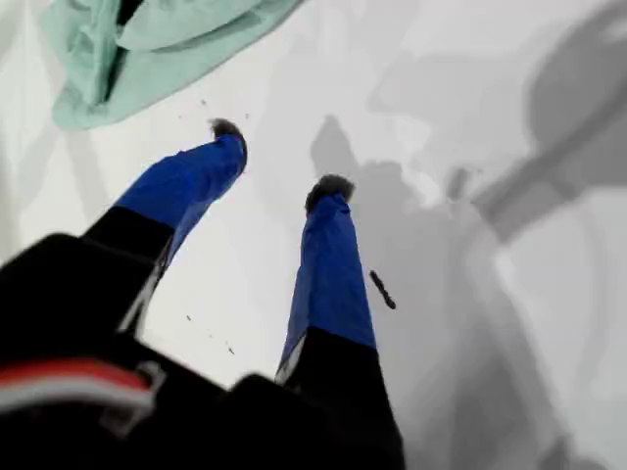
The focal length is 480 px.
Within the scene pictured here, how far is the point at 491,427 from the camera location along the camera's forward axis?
0.17 m

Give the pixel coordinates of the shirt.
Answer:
(147, 49)
